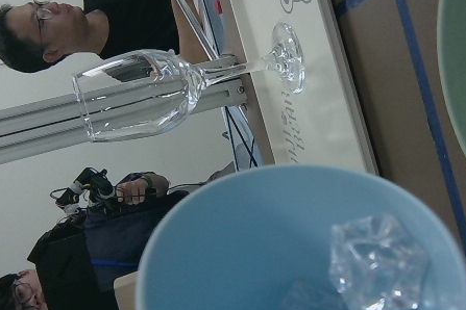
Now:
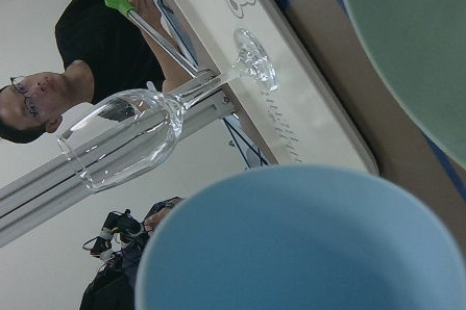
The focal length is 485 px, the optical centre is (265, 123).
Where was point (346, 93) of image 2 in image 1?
[376, 114]
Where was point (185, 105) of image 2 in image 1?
[206, 81]
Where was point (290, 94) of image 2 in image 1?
[313, 101]
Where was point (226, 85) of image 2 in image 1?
[247, 75]
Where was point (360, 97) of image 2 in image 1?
[389, 122]
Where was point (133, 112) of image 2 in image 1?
[153, 74]
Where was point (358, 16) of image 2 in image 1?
[444, 35]
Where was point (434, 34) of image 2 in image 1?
out of view
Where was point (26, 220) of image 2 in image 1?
[12, 147]
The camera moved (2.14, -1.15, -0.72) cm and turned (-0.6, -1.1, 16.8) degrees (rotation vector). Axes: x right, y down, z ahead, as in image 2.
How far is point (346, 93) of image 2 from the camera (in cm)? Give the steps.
Same point in image 1: (376, 114)
Lens distortion: small
With the camera's turn undone = (376, 114) rotated by (0.6, 1.1, -16.8) degrees = (378, 76)
Disparity in x = 378 − 346 = 32 px
Pixels from centre = 378 − 265 = 113 px
Depth = (focal length × move right − pixels from centre × move ahead) ÷ disparity = (485 × 2.14 − 113 × (-0.72)) ÷ 32 = (1037.9 − (-81.36)) ÷ 32 = 1119.26 ÷ 32 = 35.0 cm
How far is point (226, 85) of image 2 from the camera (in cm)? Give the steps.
Same point in image 1: (247, 75)
Lens distortion: small
With the camera's turn undone = (247, 75) rotated by (0.6, 1.1, -16.8) degrees = (242, 76)
Disparity in x = 242 − 226 = 16 px
Pixels from centre = 242 − 265 = -23 px
Depth = (focal length × move right − pixels from centre × move ahead) ÷ disparity = (485 × 2.14 − (-23) × (-0.72)) ÷ 16 = (1037.9 − 16.56) ÷ 16 = 1021.34 ÷ 16 = 63.8 cm
